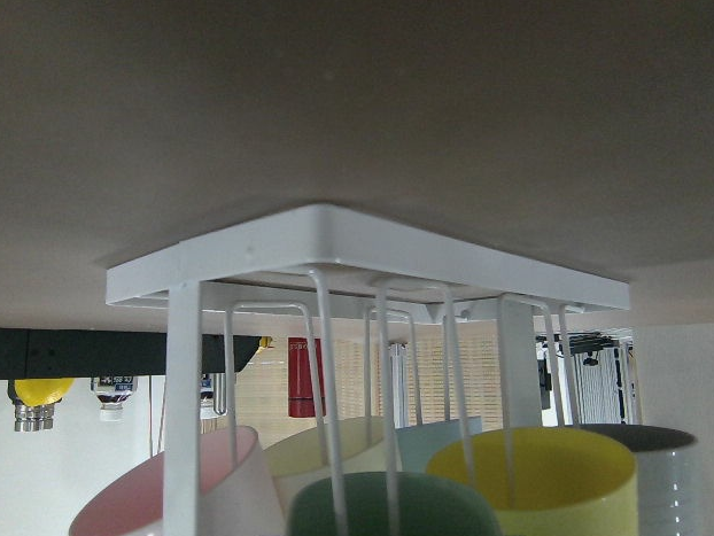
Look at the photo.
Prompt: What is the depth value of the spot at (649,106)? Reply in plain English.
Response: The spot at (649,106) appears at a camera distance of 8.3cm.

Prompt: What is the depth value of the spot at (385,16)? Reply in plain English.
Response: The spot at (385,16) appears at a camera distance of 6.0cm.

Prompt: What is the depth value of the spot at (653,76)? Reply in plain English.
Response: The spot at (653,76) appears at a camera distance of 7.4cm.

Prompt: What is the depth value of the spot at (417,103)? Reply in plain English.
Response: The spot at (417,103) appears at a camera distance of 8.1cm.

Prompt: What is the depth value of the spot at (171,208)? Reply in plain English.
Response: The spot at (171,208) appears at a camera distance of 13.2cm.

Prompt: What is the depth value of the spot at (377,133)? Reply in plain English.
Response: The spot at (377,133) appears at a camera distance of 9.2cm.

